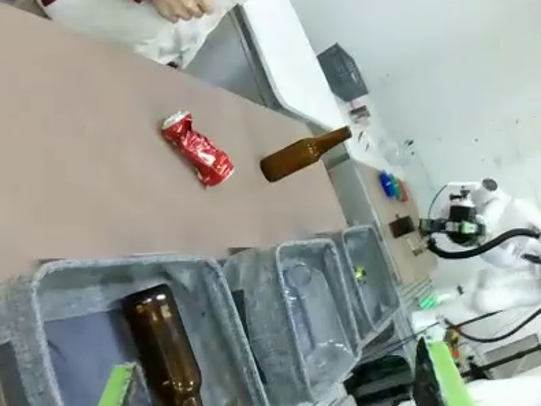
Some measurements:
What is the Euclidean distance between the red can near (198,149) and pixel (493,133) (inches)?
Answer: ~130.8in
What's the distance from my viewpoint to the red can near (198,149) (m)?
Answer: ~0.739m
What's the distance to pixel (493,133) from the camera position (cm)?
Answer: ~349.4cm
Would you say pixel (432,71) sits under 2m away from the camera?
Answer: No
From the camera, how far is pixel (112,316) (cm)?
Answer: ~49.4cm
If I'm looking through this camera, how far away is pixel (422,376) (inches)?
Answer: ~5.1in
